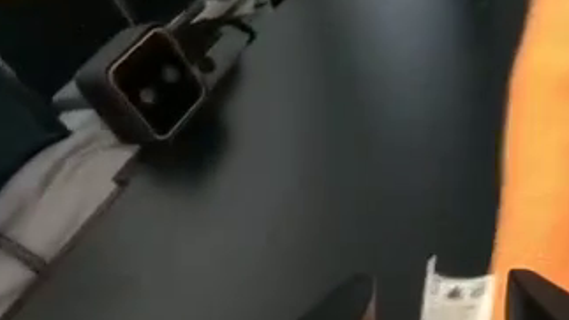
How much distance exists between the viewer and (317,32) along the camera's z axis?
32.5 centimetres

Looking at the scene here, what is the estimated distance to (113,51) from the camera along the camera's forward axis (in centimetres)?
28.9

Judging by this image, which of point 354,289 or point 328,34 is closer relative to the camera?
point 354,289

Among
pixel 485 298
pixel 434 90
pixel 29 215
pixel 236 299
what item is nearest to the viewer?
pixel 485 298

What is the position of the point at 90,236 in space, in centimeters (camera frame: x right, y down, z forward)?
(-8.5, 3.5, 27.2)

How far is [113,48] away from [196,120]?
0.05m

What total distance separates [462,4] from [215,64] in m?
0.14

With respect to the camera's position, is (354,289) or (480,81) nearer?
(354,289)

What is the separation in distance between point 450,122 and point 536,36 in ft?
0.20

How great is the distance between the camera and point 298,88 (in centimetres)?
29.1

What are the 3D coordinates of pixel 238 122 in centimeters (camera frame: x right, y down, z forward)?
(-2.1, -1.8, 29.0)

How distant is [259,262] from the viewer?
0.22 m

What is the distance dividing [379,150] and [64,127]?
22.0cm

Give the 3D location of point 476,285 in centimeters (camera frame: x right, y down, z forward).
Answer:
(5.9, 3.9, 16.8)

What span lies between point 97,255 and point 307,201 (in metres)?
0.10

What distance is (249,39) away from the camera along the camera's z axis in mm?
349

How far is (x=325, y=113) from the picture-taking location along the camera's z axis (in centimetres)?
26.7

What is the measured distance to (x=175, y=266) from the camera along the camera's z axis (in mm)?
234

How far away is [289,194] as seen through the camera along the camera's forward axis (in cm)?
23.7

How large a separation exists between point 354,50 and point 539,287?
0.22m

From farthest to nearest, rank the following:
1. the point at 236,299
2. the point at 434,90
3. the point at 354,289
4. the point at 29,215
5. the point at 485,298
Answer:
the point at 29,215 > the point at 434,90 > the point at 236,299 > the point at 485,298 > the point at 354,289

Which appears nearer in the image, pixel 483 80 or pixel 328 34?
pixel 483 80

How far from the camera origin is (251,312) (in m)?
0.20
